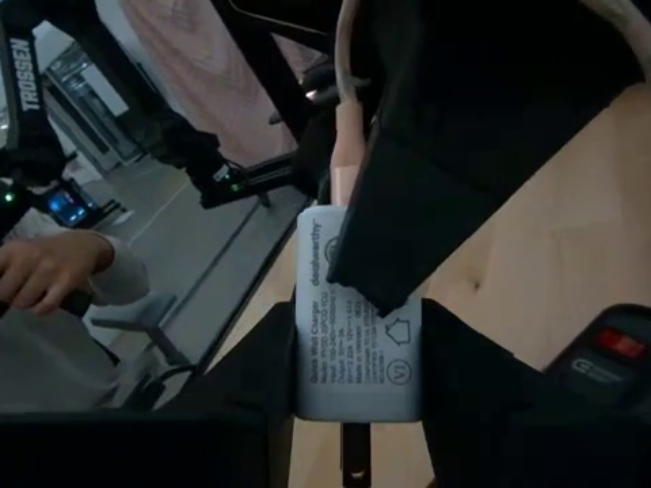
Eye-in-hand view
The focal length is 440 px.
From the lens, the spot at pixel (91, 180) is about 3.85m away.
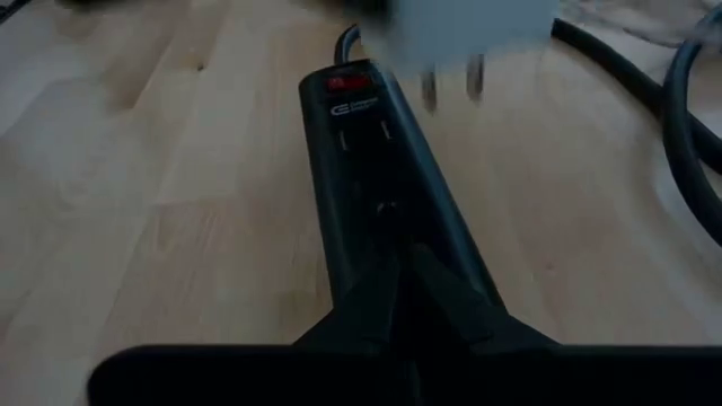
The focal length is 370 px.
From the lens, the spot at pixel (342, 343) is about 0.06m away.
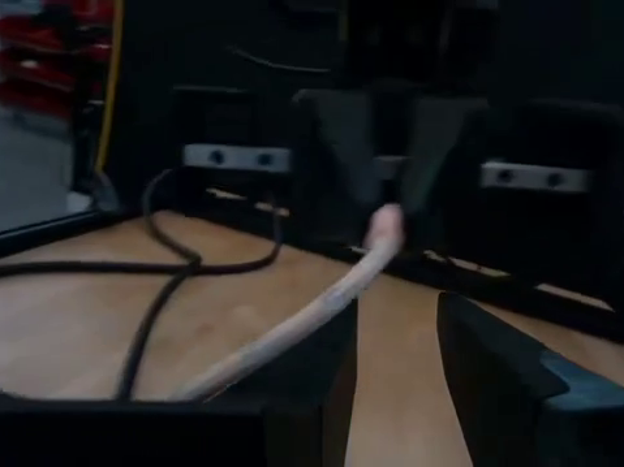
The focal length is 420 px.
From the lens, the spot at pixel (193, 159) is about 0.19m away.
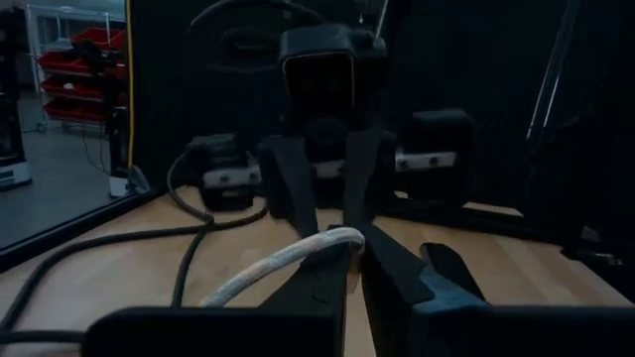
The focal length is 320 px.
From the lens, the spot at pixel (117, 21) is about 3.26m away.
